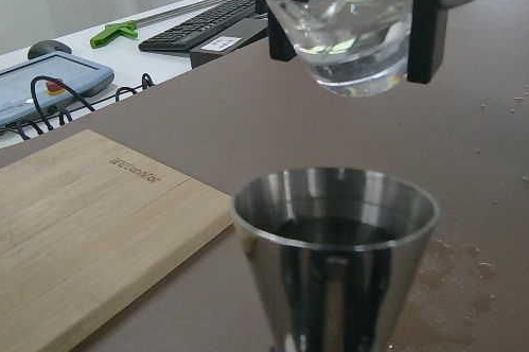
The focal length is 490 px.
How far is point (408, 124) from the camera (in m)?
0.571
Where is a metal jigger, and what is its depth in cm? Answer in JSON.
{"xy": [300, 214], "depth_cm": 13.3}
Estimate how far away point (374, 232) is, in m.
0.130
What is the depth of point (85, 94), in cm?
91.6
